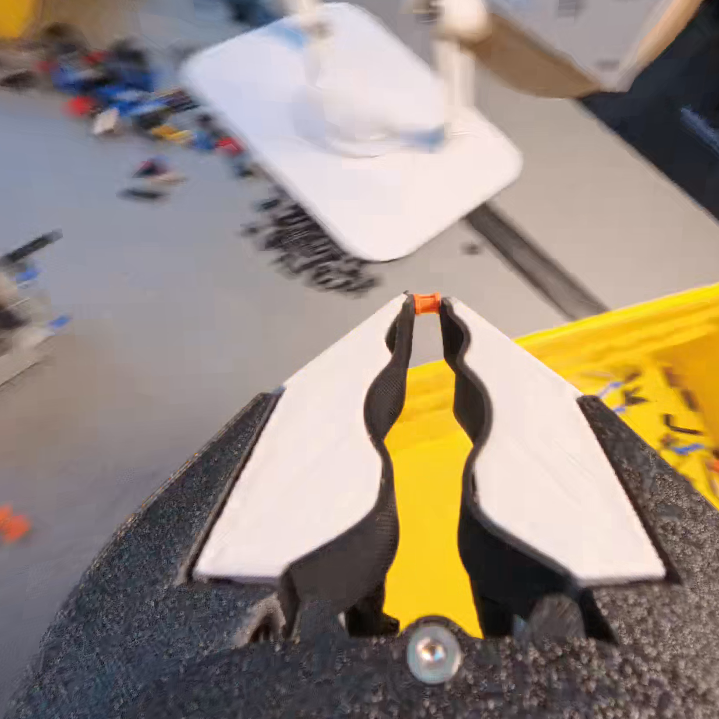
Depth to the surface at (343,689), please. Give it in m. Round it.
I'd estimate 0.05 m.

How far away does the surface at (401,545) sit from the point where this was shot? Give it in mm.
Roughly 261 mm.

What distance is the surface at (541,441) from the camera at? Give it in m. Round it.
0.08 m or so.

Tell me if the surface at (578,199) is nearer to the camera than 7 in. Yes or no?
no

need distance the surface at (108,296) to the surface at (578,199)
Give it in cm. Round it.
roughly 34 cm

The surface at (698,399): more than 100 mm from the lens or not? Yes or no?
yes

